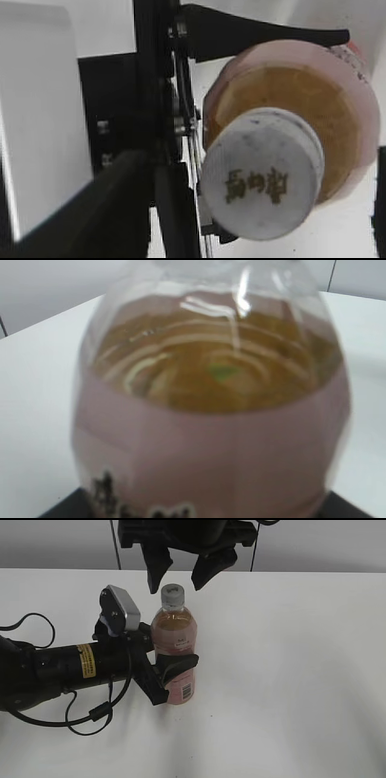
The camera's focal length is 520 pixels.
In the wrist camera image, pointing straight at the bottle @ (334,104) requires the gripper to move up.
